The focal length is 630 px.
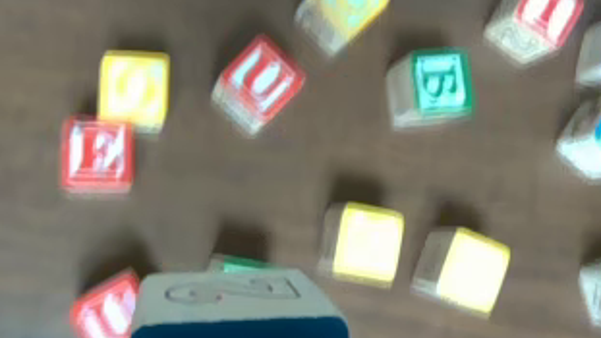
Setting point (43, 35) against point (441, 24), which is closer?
point (43, 35)

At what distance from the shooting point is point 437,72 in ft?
1.02

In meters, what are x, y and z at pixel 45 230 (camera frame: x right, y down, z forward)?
(-0.121, 0.029, 0.286)

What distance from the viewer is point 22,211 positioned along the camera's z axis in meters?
0.28

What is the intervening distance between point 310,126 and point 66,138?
0.400ft

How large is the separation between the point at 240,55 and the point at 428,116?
9.7cm

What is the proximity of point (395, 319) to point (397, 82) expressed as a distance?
12.0 centimetres

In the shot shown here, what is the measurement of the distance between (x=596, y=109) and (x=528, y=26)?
0.06 metres

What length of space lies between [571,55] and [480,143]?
0.250 ft

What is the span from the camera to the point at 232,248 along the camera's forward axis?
1.009 ft

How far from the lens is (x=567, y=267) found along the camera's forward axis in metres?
0.35

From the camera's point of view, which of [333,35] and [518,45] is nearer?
[333,35]

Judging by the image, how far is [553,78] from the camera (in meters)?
0.36

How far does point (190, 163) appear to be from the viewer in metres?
0.31

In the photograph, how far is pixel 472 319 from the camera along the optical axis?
1.101 ft

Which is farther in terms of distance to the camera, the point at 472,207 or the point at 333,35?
the point at 472,207

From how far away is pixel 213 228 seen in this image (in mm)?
306

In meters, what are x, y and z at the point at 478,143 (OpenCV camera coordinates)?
(0.093, -0.013, 0.346)

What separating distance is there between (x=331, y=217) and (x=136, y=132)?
103 mm

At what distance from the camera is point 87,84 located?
297 mm

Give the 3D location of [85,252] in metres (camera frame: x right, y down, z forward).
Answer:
(-0.103, 0.040, 0.290)
